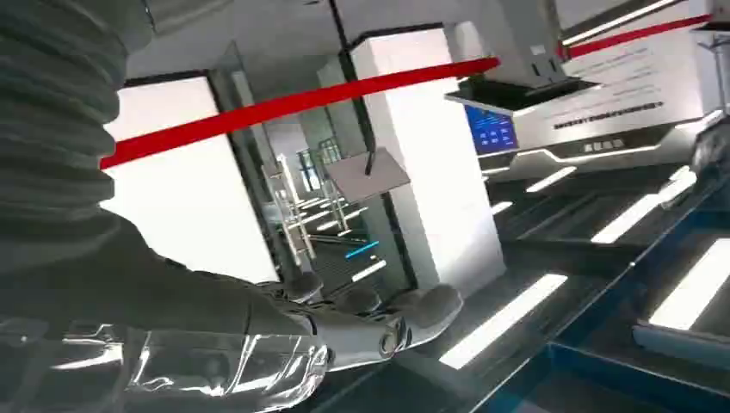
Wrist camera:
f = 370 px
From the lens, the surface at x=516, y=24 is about 1.32 metres away.
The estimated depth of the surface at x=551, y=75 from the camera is 1.36 metres.
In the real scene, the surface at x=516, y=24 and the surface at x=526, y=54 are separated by 0.11 metres, point to point.
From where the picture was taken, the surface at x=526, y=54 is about 1.33 metres away.
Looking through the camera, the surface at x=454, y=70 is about 1.40 metres away.
